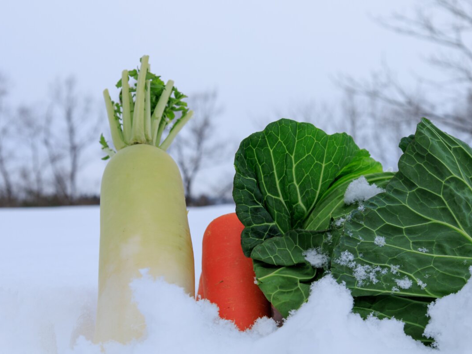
The dark green leaf at <423, 223> appears at a camera distance of 40 cm.
In this image, the orange carrot at <230, 274> is behind the point at <423, 202> by roughly 8 cm.
The photo places the point at <320, 268> at a depth of 43 cm.
The distance between the camera and the light green leaf at <293, 202> comes out to 47 cm.
From the dark green leaf at <423, 223> to the light green leaf at <293, 202> it is 12 cm.
By my estimate, the point at <381, 211> is 40 cm from the camera.
The orange carrot at <230, 274> and the point at <381, 211> sit about 15 cm from each other.
Looking through the camera, the point at <292, 132> is about 47 cm away.
